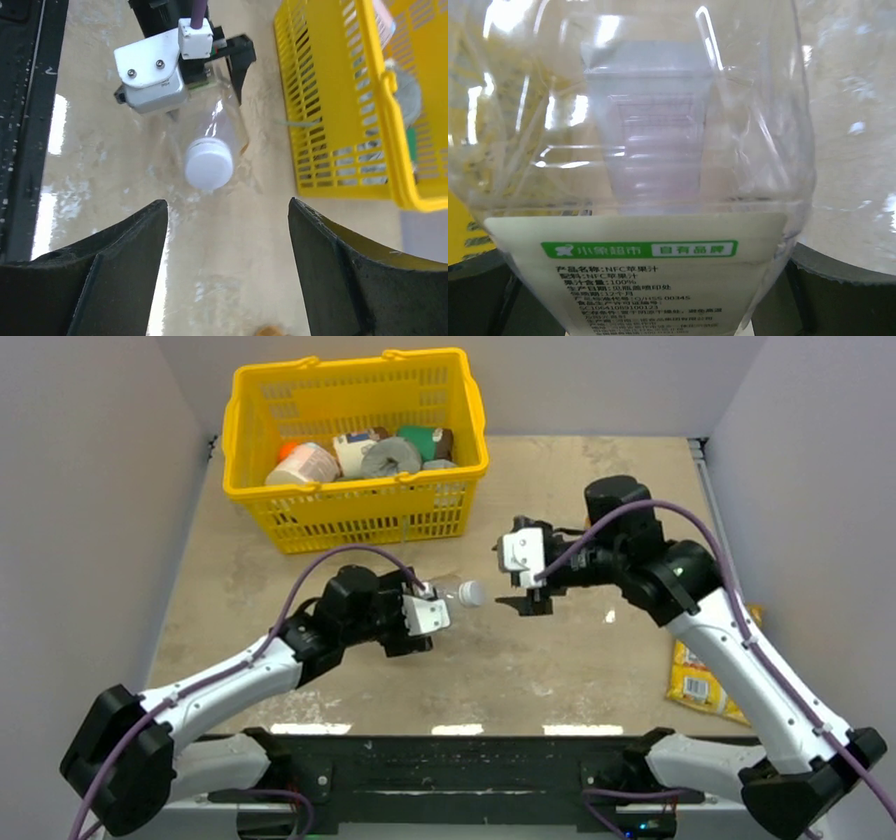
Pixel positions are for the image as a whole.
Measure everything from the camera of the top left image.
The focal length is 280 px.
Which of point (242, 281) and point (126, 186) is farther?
point (242, 281)

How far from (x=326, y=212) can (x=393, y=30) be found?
353 millimetres

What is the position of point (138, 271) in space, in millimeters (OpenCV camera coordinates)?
(-34, 38, 104)

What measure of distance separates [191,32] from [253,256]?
0.390 metres

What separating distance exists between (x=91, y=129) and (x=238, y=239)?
28.8 centimetres

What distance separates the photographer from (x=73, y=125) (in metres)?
0.396

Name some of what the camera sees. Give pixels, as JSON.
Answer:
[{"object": "clear ribbed bottle", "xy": [218, 126]}]

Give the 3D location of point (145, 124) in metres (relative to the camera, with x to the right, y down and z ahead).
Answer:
(-0.134, -0.075, 0.437)

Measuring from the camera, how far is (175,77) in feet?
0.598

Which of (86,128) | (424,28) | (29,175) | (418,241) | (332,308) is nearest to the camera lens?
(332,308)

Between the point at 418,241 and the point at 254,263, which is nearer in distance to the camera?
the point at 254,263

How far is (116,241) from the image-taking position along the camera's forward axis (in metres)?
0.089

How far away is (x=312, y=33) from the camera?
1.467 feet

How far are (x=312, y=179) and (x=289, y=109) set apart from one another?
0.486 feet

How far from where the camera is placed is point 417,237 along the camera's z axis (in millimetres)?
602

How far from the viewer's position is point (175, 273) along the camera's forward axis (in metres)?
0.415

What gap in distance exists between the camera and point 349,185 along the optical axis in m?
0.391

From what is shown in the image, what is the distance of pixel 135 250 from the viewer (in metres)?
0.100
